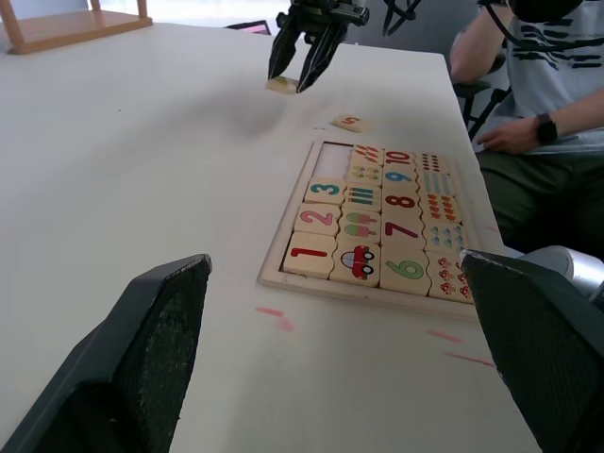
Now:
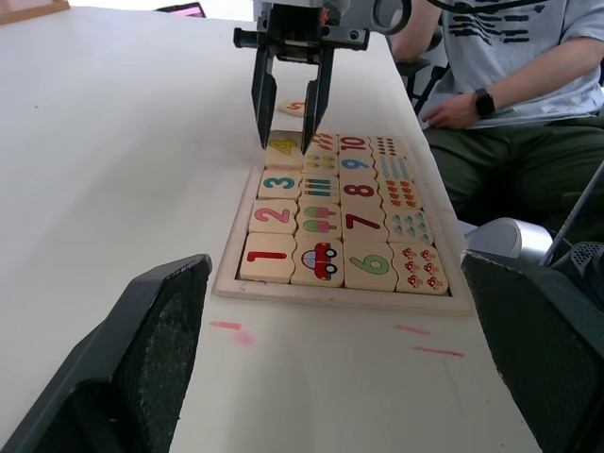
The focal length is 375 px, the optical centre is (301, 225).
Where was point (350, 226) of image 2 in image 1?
[389, 233]
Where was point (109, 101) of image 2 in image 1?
[180, 107]
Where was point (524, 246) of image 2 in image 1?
[575, 276]
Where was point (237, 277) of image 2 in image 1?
[280, 270]
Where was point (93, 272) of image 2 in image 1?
[156, 252]
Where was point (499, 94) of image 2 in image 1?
[563, 121]
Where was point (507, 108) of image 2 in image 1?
[571, 135]
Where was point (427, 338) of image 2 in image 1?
[453, 342]
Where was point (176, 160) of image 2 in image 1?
[234, 163]
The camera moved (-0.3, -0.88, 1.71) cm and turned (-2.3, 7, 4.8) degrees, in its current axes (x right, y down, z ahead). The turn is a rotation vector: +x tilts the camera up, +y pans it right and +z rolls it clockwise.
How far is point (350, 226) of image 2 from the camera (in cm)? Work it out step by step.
Same point in image 1: (389, 233)
Lens distortion: small
With the camera's turn undone = (389, 233) rotated by (2.3, -7, -4.8) degrees = (342, 213)
Parallax in y = 213 - 226 = -13 px
Pixels from centre = 213 - 225 = -12 px
Depth = (focal length * move down - pixels from centre * move ahead) / parallax = (375 * (-0.88) - (-12) * 1.71) / (-13) = (-330 - (-20.52)) / (-13) = -309.48 / (-13) = 23.8 cm
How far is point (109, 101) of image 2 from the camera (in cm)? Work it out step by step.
Same point in image 1: (180, 107)
Lens distortion: small
With the camera's turn undone = (180, 107) rotated by (2.3, -7, -4.8) degrees = (114, 97)
Parallax in x = 114 - 109 = 5 px, too small to triangulate
Depth by eye: about 36.7 cm
